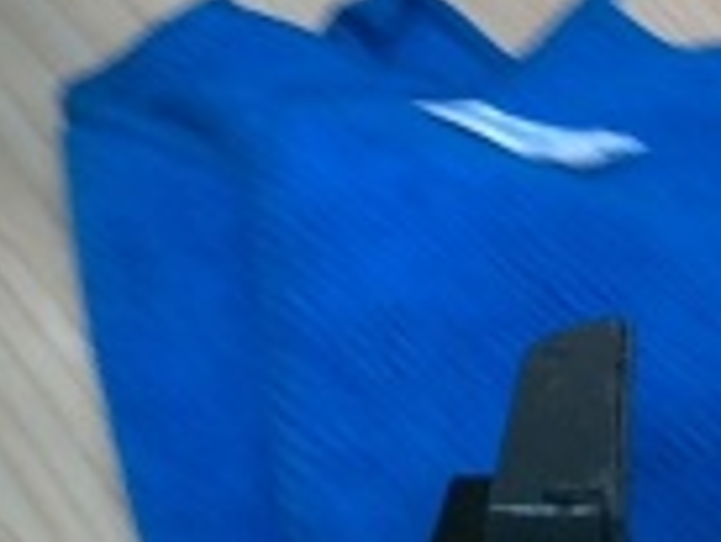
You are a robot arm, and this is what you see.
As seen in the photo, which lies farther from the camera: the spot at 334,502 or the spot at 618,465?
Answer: The spot at 334,502
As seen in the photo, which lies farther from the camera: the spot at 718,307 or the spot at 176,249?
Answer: The spot at 176,249
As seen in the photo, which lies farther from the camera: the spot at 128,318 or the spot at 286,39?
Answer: The spot at 286,39
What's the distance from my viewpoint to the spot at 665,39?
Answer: 227 millimeters
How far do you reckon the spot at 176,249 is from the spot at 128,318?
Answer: 14 millimeters
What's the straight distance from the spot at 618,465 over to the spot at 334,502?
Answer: 103 millimeters
